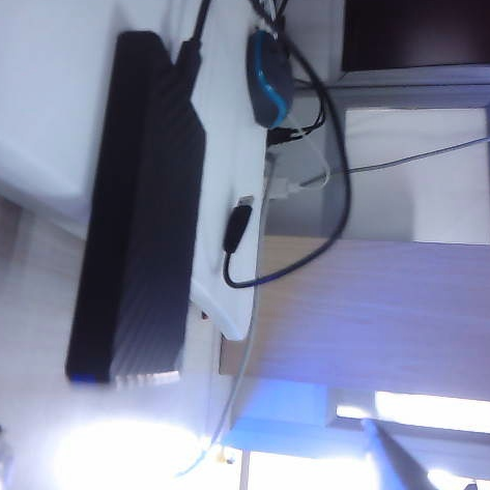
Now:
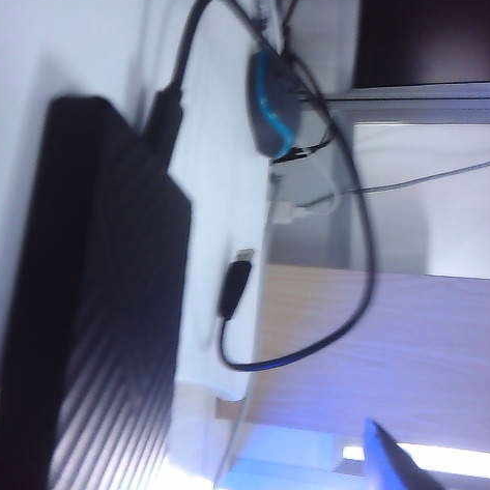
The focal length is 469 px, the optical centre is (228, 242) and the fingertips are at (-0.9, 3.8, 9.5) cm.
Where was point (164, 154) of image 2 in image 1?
[188, 85]
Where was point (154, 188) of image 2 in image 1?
[182, 107]
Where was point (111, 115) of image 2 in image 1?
[159, 41]
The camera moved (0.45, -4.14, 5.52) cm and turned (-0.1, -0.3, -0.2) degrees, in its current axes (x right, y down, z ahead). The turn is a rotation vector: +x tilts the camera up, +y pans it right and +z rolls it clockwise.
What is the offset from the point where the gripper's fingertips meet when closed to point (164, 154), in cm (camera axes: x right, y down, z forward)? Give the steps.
Match in image 1: (188, 85)
Lens distortion: small
Without the rotation = (188, 85) rotated by (0.1, 0.3, 0.2) degrees = (191, 84)
Shift in y = 84 - 154 = -70 px
Pixels from centre = 84 - 242 = -158 px
Depth = (focal length · move down - pixels from centre · move ahead) / shift = (469 · (-4.14) - (-158) · 5.52) / (-70) = (-1941.66 - (-872.16)) / (-70) = -1069.5 / (-70) = 15.3 cm
Right of the camera = (x - centre x) · depth / focal length = (164 - 228) · 15.3 / 469 = -2.1 cm
Down from the camera = (y - centre y) · depth / focal length = (154 - 242) · 15.3 / 469 = -2.9 cm
From the fingertips = (right, down, depth) - fingertips = (-2.1, -2.9, 15.3) - (-0.9, 3.8, 9.5) = (-1.2, -6.7, 5.8) cm
Between the fingers? no
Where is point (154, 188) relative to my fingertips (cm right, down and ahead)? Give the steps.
Match in image 1: (182, 107)
Lens distortion: small
Without the rotation = (182, 107) rotated by (0.1, 0.3, 0.2) degrees = (185, 106)
Shift in y = 106 - 188 = -82 px
Pixels from centre = 106 - 242 = -136 px
Depth = (focal length · move down - pixels from centre · move ahead) / shift = (469 · (-4.14) - (-136) · 5.52) / (-82) = (-1941.66 - (-750.72)) / (-82) = -1190.94 / (-82) = 14.5 cm
Right of the camera = (x - centre x) · depth / focal length = (154 - 228) · 14.5 / 469 = -2.3 cm
Down from the camera = (y - centre y) · depth / focal length = (188 - 242) · 14.5 / 469 = -1.7 cm
From the fingertips = (right, down, depth) - fingertips = (-2.3, -1.7, 14.5) - (-0.9, 3.8, 9.5) = (-1.4, -5.5, 5.0) cm
Between the fingers? no
